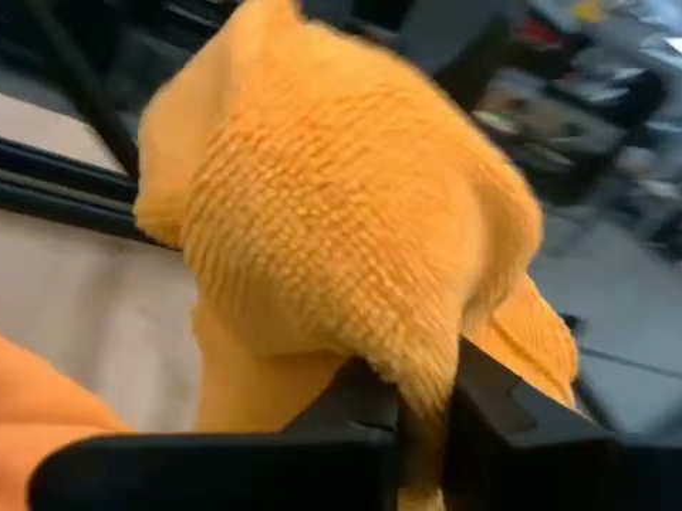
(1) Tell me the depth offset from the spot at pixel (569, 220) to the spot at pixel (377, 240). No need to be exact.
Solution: -161 inches
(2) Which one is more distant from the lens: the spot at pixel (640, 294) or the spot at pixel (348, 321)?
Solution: the spot at pixel (640, 294)
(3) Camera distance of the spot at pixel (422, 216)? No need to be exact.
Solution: 3 inches
